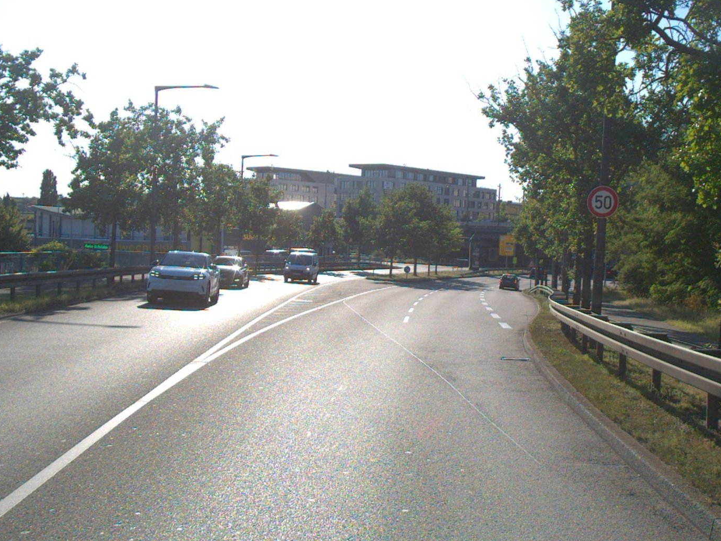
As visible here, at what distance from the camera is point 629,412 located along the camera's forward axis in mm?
8509

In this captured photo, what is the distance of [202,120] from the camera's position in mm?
46623

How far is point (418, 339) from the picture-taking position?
18557 millimetres

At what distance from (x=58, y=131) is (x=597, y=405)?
684 inches

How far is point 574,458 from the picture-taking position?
7.14m

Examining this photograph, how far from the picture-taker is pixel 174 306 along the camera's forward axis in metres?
25.9

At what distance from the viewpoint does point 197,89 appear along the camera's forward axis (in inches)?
1515

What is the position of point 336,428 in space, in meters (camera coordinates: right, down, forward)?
(-0.23, 1.42, 8.00)

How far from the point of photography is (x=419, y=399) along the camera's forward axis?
9.89 m

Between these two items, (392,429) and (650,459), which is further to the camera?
(392,429)

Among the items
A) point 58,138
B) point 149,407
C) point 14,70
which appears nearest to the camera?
point 149,407

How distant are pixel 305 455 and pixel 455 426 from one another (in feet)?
6.58

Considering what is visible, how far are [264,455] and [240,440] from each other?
61 cm

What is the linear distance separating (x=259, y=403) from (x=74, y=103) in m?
14.2

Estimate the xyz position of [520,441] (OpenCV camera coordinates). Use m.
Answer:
(1.47, 1.50, 7.75)

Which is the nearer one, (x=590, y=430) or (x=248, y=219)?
(x=590, y=430)

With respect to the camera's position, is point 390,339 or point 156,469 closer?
point 156,469

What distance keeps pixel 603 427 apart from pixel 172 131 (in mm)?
41153

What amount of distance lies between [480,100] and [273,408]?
1524cm

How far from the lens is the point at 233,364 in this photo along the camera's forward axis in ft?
40.9

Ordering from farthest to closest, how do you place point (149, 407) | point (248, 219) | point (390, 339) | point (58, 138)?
point (248, 219), point (58, 138), point (390, 339), point (149, 407)

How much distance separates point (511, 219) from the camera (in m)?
78.9

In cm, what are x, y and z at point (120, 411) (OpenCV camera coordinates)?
(-235, 132, 843)
